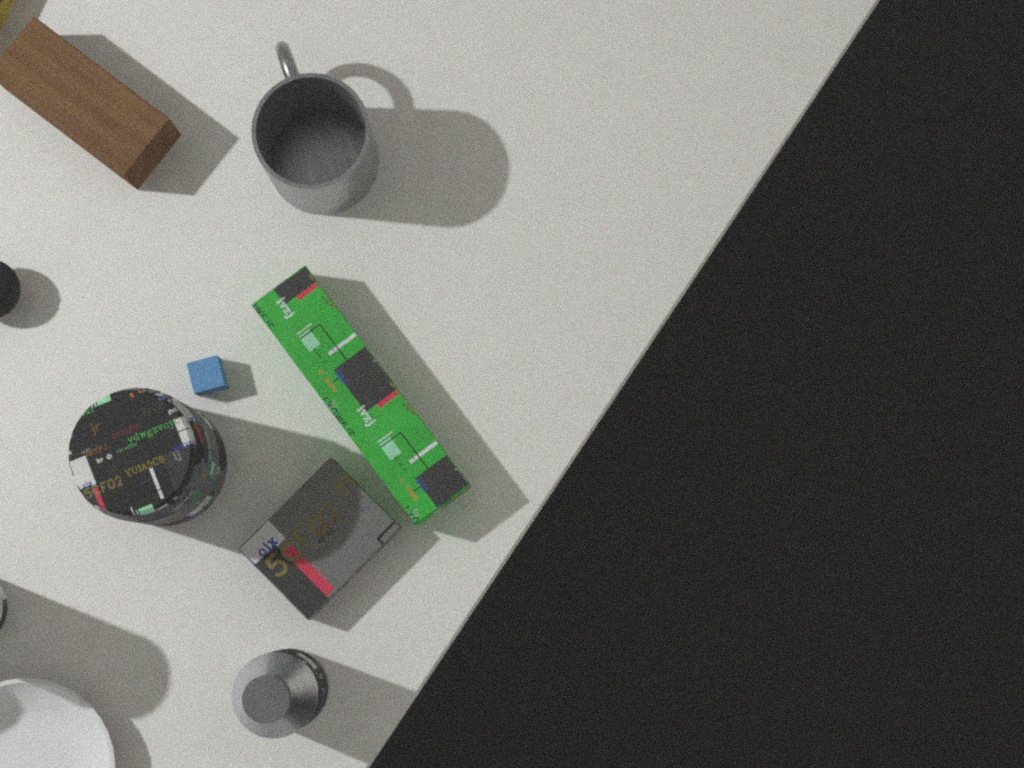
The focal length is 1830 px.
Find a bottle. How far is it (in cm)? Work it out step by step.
Pixel: (280, 692)
Edges: (262, 655), (299, 729)
Apparent size = sqrt((299 - 262)^2 + (729 - 655)^2) = 83 px
Physical size ≈ 5.4 cm
Depth = focal length * physical size / apparent size = 1830 * 5.4 / 83 = 119.1 cm
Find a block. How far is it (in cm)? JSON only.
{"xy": [207, 375], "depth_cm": 128.9}
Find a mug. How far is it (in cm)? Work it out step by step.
Pixel: (315, 140)
Edges: (259, 104), (373, 182)
Apparent size = sqrt((373 - 259)^2 + (182 - 104)^2) = 138 px
Physical size ≈ 9.9 cm
Depth = focal length * physical size / apparent size = 1830 * 9.9 / 138 = 131.3 cm
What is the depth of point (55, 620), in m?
1.292
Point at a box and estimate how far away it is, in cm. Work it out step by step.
Pixel: (361, 396)
Edges: (279, 285), (444, 506)
Apparent size = sqrt((444 - 279)^2 + (506 - 285)^2) = 276 px
Physical size ≈ 19.2 cm
Depth = focal length * physical size / apparent size = 1830 * 19.2 / 276 = 127.3 cm
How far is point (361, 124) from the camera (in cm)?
132.3
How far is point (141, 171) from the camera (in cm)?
130.4
